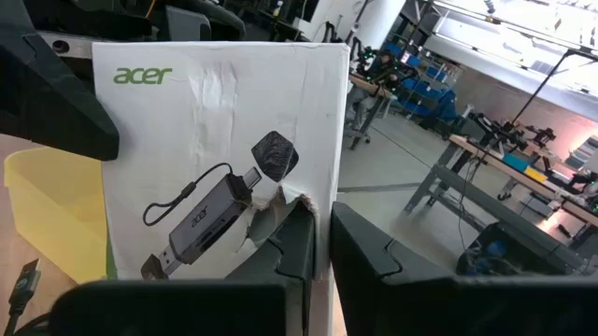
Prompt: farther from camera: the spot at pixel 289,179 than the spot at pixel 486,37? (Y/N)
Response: N

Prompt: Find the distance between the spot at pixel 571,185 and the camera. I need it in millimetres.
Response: It's 2360 mm away.

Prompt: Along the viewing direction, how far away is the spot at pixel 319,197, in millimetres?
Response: Somewhere near 97 mm.

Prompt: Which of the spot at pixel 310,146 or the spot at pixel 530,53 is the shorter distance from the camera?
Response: Pretty sure it's the spot at pixel 310,146.

